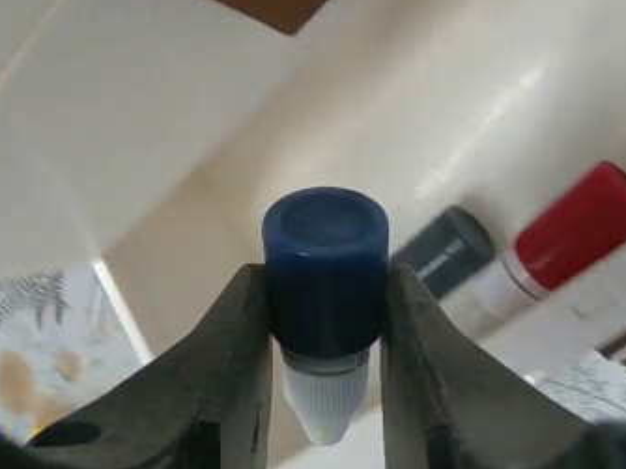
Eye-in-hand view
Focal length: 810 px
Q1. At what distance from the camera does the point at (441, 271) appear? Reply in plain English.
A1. About 24 cm from the camera.

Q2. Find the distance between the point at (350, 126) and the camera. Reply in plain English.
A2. It's 27 cm away.

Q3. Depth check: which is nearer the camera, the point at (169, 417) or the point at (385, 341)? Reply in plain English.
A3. Closer: the point at (169, 417)

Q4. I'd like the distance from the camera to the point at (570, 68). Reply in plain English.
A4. 23 cm, roughly.

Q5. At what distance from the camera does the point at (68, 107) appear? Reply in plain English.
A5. Looks like 16 cm.

